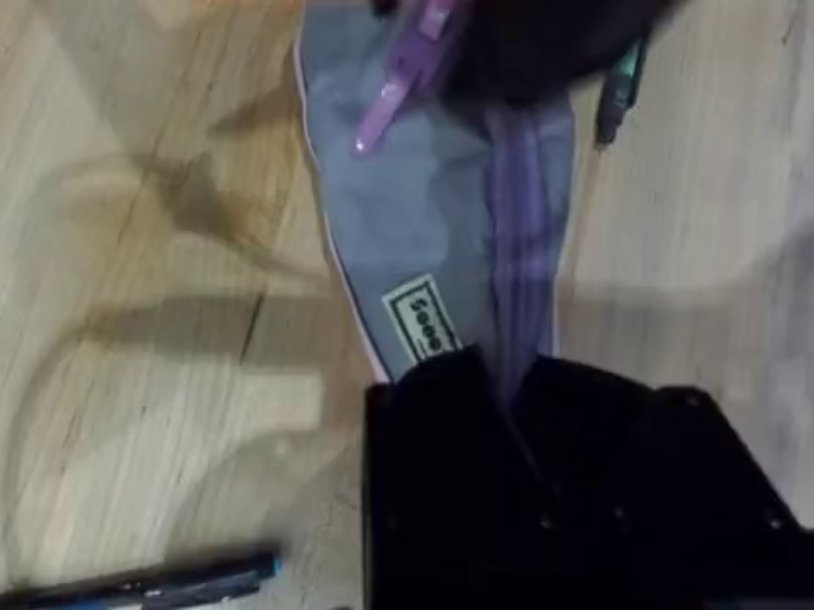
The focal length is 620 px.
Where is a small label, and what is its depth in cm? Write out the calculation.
Pixel: (424, 319)
Endpoints: (396, 330), (445, 308)
Size in pixels = √((445 - 396)² + (330 - 308)²) = 54 px
True size ≈ 1.8 cm
Depth = focal length × true size / size in pixels = 620 × 1.8 / 54 = 20.7 cm
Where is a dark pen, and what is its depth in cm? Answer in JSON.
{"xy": [134, 583], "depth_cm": 24.8}
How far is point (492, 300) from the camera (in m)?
0.184
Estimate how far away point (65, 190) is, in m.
0.272
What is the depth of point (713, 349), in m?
0.282
